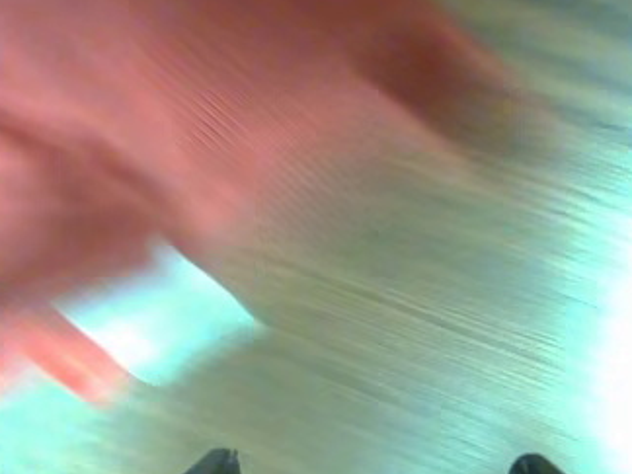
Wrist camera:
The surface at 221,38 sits 0.14m from the camera.
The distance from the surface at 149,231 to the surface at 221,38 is 0.07m.
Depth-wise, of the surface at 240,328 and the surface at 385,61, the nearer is the surface at 385,61.
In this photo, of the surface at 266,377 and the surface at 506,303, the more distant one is the surface at 266,377.
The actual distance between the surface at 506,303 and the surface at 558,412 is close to 0.04m.
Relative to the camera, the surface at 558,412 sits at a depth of 0.18m.
